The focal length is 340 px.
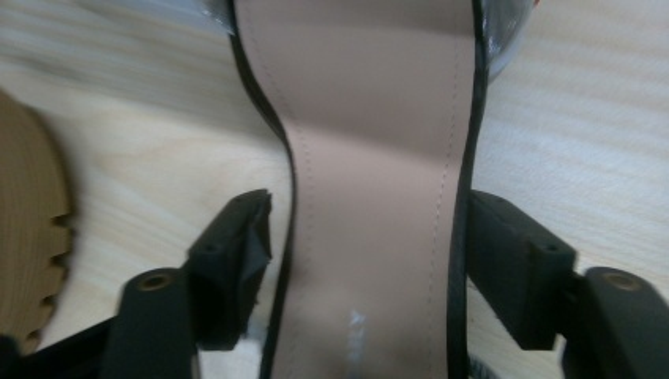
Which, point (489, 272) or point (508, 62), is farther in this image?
point (508, 62)

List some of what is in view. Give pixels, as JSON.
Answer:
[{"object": "sandal", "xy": [379, 158]}]

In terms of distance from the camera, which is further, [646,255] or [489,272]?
[646,255]

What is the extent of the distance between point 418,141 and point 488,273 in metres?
0.04

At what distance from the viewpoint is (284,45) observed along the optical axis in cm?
11.5

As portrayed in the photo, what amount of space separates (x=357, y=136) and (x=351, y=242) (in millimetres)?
31

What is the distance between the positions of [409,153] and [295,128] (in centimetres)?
4.1

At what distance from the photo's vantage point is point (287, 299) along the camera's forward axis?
10.1 cm

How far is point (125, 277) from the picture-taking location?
0.15 metres

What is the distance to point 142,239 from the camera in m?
0.15

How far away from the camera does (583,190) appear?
0.407 ft

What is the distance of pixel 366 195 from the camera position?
0.09 metres

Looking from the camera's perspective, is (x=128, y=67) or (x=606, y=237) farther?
(x=128, y=67)

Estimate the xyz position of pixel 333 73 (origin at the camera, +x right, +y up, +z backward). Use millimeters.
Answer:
(0, 38, -113)

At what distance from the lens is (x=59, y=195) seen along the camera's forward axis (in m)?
0.14

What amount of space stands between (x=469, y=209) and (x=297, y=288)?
54 millimetres

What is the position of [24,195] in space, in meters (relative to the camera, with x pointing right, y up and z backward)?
(-0.117, -0.002, -0.129)

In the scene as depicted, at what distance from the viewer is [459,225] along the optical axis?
86mm
